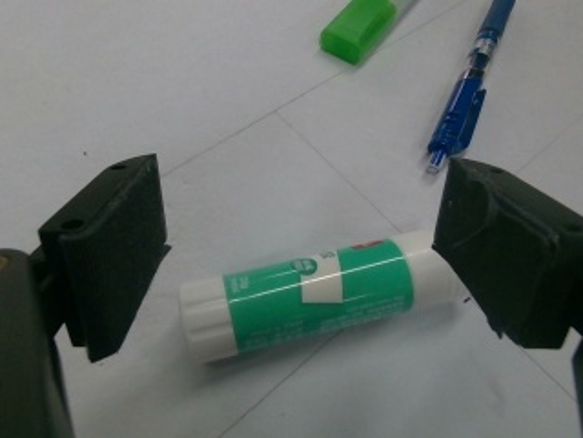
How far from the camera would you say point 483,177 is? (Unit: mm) Around 87mm
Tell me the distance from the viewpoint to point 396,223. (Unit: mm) Around 161mm
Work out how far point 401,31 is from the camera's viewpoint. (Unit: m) Around 0.218m
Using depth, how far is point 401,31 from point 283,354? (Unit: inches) Around 7.1in
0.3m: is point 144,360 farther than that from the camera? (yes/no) No
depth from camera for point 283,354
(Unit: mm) Around 134mm
